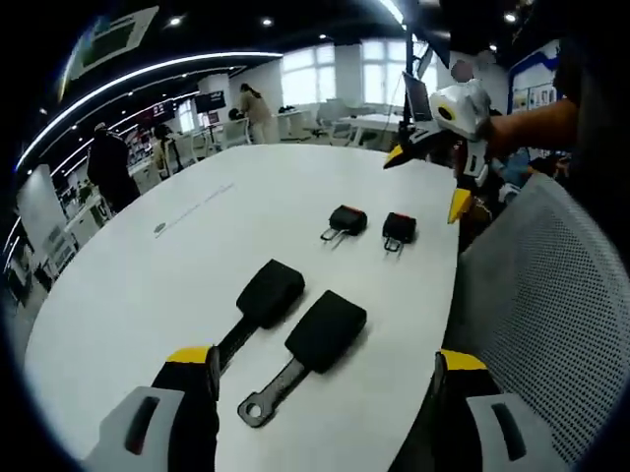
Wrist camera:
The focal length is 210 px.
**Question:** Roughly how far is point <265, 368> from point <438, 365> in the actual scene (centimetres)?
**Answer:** 17.5 centimetres

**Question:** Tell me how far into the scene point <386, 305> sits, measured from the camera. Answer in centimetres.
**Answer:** 24.1 centimetres

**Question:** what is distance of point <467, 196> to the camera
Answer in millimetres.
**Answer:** 213 millimetres

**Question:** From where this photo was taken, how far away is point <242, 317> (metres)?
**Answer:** 0.234 metres

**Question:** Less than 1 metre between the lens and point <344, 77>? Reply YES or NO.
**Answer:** NO

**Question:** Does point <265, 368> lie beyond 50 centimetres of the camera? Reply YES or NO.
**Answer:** NO

